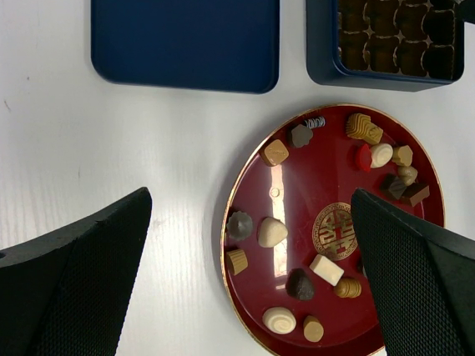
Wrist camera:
Is the gripper's horizontal pixel coordinate smaller or larger than the blue lid's, when x is measured from the right edge of the camera image?
Answer: smaller
If the gripper moves right in the camera's view, relative to the blue lid is it heading toward it or away from it?
Answer: away from it
